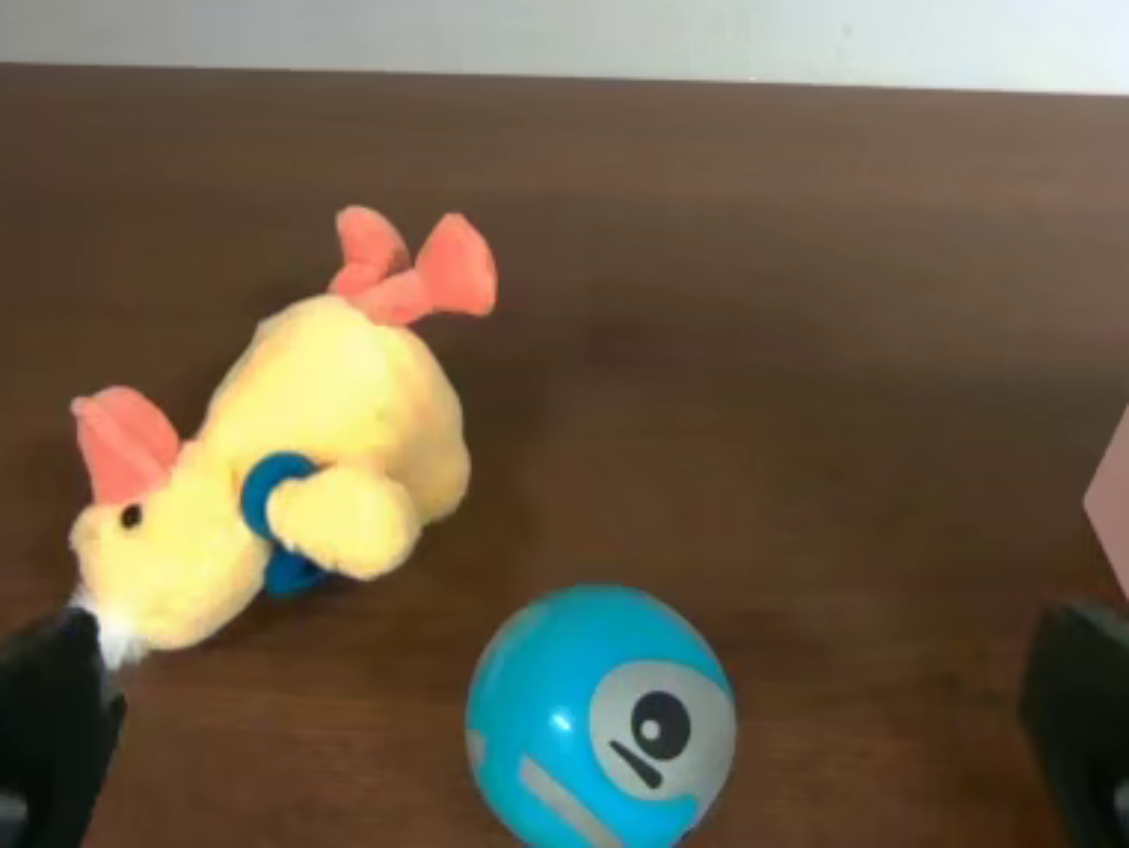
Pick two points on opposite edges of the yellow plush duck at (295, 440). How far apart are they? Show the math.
Real size: about 13.2 cm
Opposite edges: (80, 593), (494, 301)
Apparent size = sqrt((494 - 80)^2 + (593 - 301)^2) = 507 px
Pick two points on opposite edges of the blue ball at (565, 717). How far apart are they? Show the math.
Real size: about 5.5 cm
Opposite edges: (466, 717), (733, 717)
Apparent size = 733 - 466 = 267 px
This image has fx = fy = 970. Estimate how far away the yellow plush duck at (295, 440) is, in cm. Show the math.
Depth = focal length * real size / apparent size = 970 * 13.2 / 507 = 25.3 cm
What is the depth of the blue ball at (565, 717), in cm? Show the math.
Depth = focal length * real size / apparent size = 970 * 5.5 / 267 = 20.0 cm
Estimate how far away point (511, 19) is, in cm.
58.4
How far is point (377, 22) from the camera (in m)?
0.589
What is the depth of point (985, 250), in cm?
44.1
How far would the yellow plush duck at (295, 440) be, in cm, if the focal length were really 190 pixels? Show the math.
Depth = focal length * real size / apparent size = 190 * 13.2 / 507 = 4.9 cm
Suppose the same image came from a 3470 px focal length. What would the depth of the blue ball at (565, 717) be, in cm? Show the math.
Depth = focal length * real size / apparent size = 3470 * 5.5 / 267 = 71.5 cm
